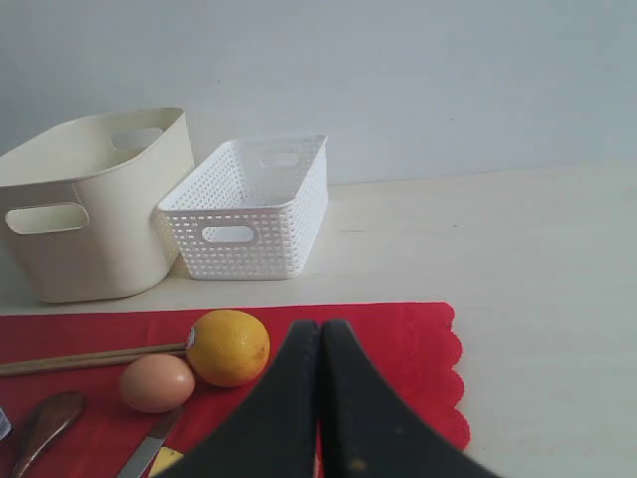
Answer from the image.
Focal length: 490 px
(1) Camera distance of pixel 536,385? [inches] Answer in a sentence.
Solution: Pixel 536,385 has a depth from the camera of 13.8 in.
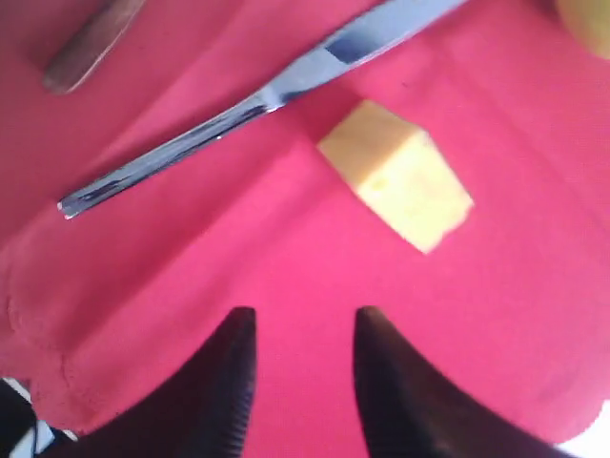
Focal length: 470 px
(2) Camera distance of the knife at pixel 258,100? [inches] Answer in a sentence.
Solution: The knife at pixel 258,100 has a depth from the camera of 8.3 in.
